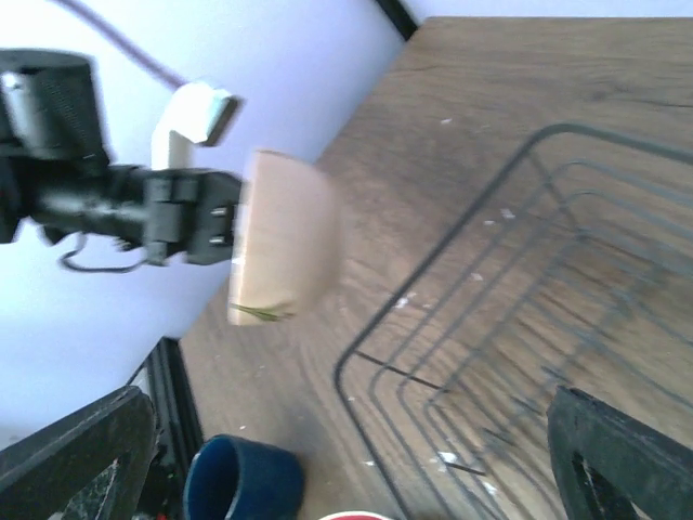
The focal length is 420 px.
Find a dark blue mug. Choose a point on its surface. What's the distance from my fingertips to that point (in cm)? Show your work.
Where the fingertips would meet: at (351, 412), depth ≈ 9.5 cm
Dark blue mug: at (242, 479), depth ≈ 37.8 cm
Forward = object depth - fingertip depth = 37.8 - 9.5 = 28.3 cm
Right of the fingertips ≈ -9.4 cm
Down from the fingertips ≈ 16.3 cm
Total distance = sqrt(forward^2 + right^2 + down^2) = sqrt(28.3^2 + (-9.4)^2 + 16.3^2) = 34.0 cm
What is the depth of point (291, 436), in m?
0.477
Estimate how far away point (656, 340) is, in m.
0.291
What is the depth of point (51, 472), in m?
0.063
